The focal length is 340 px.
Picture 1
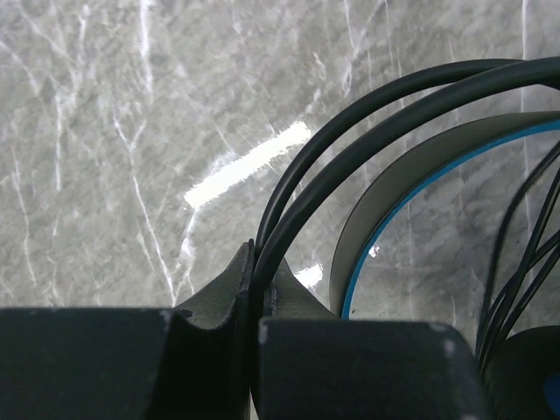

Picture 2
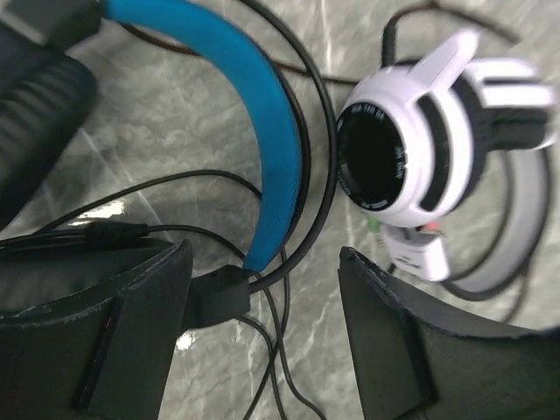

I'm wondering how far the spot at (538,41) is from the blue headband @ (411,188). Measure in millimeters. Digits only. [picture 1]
188

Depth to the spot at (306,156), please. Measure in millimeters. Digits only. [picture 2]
247

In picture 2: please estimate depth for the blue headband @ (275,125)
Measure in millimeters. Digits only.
214

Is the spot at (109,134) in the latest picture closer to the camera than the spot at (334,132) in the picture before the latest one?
no

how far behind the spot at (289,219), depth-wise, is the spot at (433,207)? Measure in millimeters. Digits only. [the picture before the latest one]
149

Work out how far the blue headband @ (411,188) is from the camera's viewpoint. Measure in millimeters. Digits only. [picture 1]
105

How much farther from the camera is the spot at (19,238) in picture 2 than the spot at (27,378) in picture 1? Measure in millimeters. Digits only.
136

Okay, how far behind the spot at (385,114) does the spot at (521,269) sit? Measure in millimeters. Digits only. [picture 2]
103

